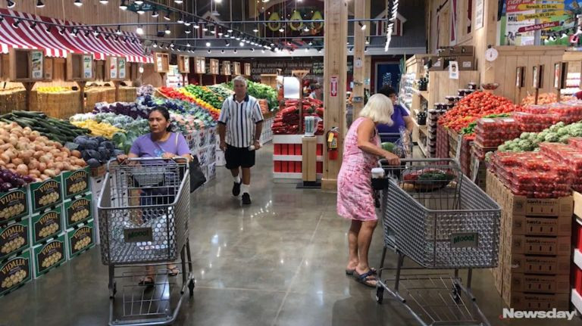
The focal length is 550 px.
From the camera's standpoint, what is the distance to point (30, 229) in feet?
15.0

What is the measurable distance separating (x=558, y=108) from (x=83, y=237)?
15.9 feet

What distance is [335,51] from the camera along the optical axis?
7938 millimetres

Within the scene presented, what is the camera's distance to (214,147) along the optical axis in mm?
9781

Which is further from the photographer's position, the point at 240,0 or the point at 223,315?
the point at 240,0

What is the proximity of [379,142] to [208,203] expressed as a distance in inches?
139

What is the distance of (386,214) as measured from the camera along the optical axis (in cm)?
396

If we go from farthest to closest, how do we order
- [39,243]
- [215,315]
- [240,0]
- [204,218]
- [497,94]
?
[240,0], [497,94], [204,218], [39,243], [215,315]

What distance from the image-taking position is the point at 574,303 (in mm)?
3768

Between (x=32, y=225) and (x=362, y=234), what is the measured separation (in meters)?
2.75

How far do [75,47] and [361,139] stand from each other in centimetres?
1430

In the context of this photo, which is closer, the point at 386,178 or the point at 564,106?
the point at 386,178

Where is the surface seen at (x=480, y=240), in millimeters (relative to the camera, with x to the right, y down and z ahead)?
(1159, 477, 3344)

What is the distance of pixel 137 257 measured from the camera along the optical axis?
11.5 ft

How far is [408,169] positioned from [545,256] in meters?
1.13

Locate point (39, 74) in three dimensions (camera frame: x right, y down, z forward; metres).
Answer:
(-4.03, -1.42, 8.77)

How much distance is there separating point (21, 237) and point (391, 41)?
24099 millimetres

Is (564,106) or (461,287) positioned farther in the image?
(564,106)

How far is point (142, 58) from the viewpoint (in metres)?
20.8

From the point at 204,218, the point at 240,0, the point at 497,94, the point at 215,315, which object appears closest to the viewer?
the point at 215,315

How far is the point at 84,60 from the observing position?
9883mm

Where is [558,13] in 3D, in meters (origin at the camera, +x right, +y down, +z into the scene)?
(5.17, -2.89, 10.56)

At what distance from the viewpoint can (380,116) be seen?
14.2 feet
